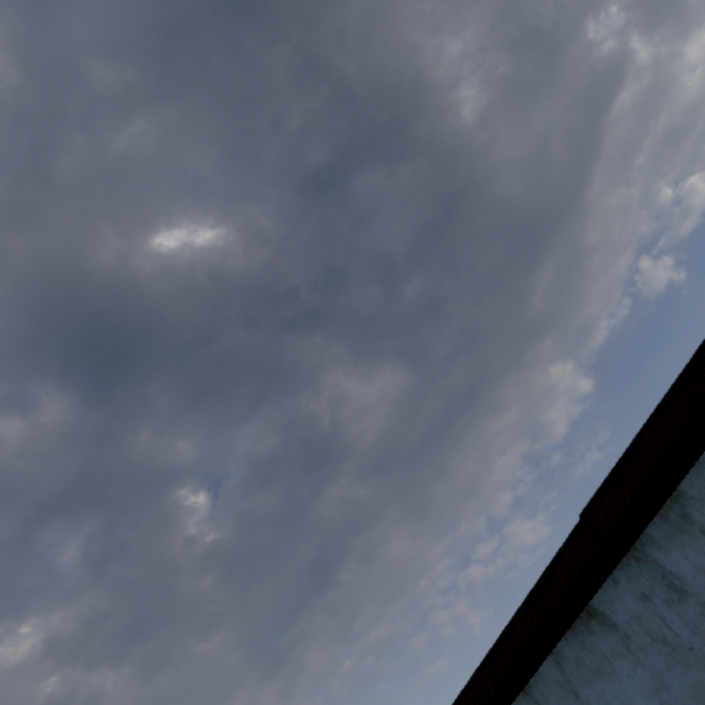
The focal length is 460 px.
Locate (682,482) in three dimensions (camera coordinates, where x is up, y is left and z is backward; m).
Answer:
(-0.65, -1.68, -2.17)

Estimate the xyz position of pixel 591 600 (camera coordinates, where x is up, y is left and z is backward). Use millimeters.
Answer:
(-1412, -1380, -2506)

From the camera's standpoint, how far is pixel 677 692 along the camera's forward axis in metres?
2.14

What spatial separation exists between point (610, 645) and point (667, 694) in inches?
11.8

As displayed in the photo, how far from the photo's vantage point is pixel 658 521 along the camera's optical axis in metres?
2.25

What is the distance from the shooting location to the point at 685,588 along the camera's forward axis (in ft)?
7.02

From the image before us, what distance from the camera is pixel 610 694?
7.87 ft

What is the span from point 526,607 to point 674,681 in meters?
0.79

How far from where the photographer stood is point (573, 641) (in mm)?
2580

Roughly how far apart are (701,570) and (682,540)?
14cm

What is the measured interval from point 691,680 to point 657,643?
184 millimetres

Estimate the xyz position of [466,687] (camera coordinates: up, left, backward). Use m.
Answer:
(-2.28, -0.80, -3.07)

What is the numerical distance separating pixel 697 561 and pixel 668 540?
14cm

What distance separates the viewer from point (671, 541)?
7.22 ft

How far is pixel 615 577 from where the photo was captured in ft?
7.90

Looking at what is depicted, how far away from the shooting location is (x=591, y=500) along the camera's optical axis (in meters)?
2.45

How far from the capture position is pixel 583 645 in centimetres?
253

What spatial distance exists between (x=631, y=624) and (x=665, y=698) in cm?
33
